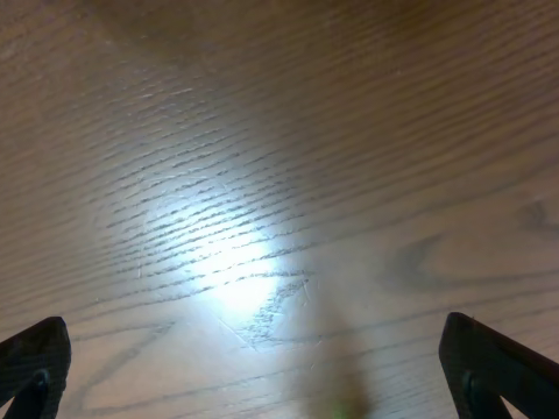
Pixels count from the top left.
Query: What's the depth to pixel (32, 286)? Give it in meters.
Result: The distance between the lens and pixel (32, 286) is 0.20 m.
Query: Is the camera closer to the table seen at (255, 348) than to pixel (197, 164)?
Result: No.
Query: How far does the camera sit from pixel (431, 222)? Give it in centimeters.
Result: Pixel (431, 222) appears at a camera distance of 21 cm.
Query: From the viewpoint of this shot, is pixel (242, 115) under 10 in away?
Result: Yes.
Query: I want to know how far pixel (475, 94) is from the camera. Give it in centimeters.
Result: Pixel (475, 94) appears at a camera distance of 19 cm.
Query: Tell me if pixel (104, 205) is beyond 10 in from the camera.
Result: No.
